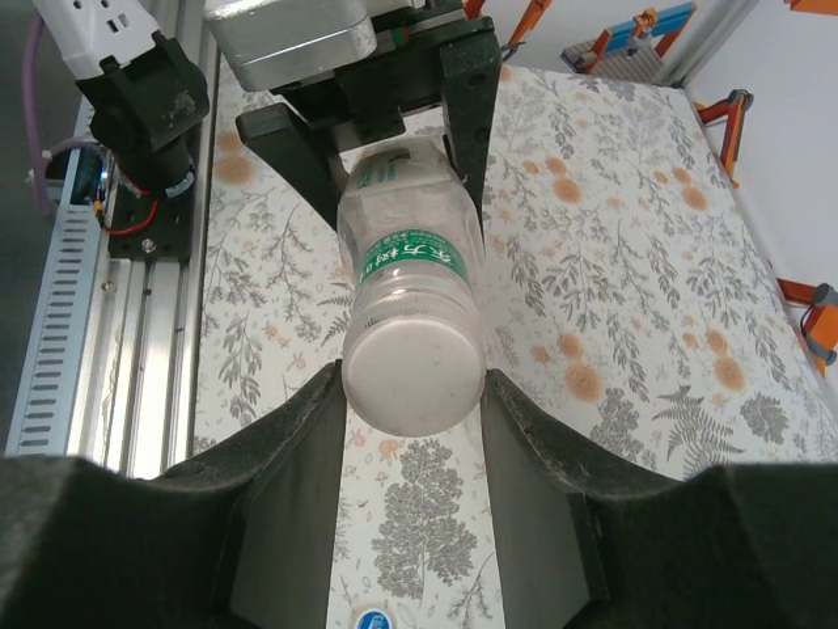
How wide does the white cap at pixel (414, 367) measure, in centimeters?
3.7
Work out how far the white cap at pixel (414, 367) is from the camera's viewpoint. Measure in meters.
0.135
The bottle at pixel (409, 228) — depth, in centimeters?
18.6
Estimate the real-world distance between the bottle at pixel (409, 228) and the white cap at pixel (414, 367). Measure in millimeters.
67
